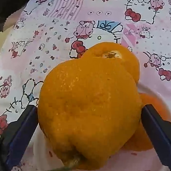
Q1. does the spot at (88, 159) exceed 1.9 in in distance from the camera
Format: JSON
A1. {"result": true}

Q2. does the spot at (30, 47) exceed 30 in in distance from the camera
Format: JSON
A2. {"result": false}

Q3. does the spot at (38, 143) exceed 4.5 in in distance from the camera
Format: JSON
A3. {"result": true}

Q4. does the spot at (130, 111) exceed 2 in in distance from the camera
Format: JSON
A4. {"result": true}

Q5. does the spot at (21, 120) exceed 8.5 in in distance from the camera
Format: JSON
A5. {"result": false}

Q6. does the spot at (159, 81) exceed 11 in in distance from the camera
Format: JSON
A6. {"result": false}

